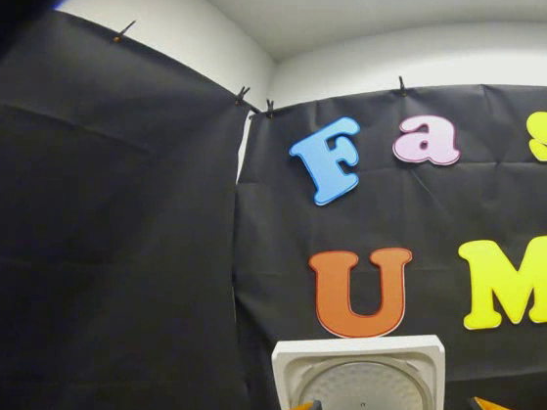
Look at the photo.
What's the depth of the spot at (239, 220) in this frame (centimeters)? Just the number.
109

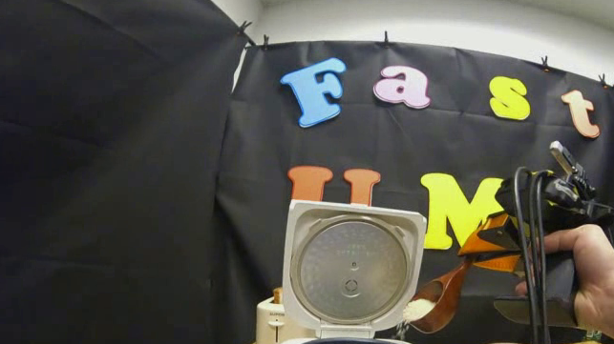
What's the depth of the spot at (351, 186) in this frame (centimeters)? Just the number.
99

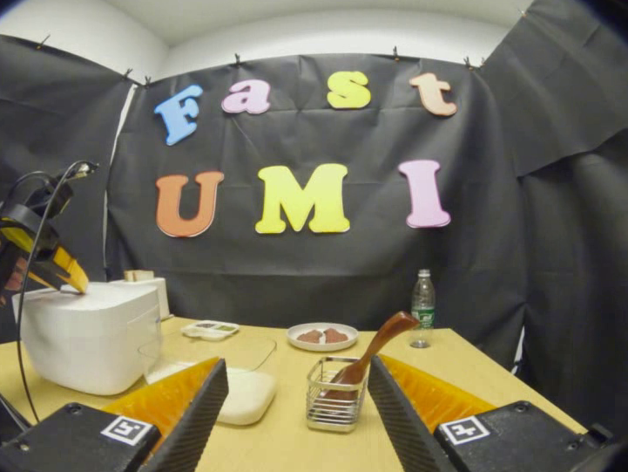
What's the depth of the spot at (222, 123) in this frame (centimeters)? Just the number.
108

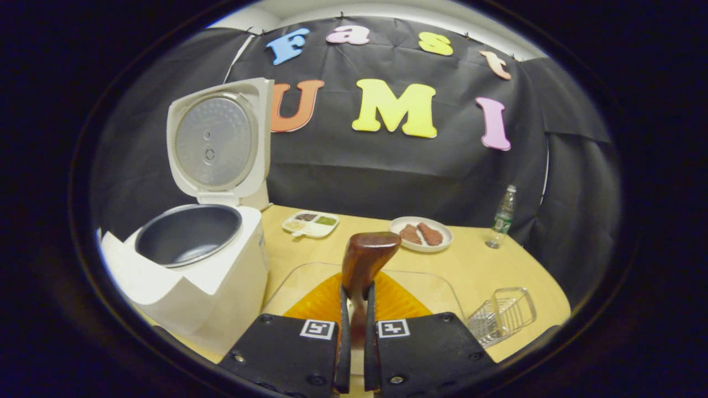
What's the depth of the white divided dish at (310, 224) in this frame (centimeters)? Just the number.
56

